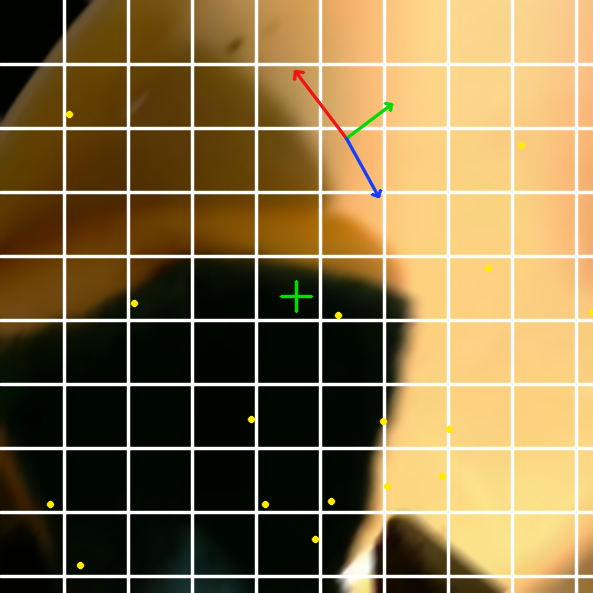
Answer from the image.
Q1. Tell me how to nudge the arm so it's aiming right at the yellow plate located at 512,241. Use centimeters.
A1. right: 5.5, up: 3.9

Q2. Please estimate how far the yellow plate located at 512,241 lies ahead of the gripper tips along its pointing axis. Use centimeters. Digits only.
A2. 3.7

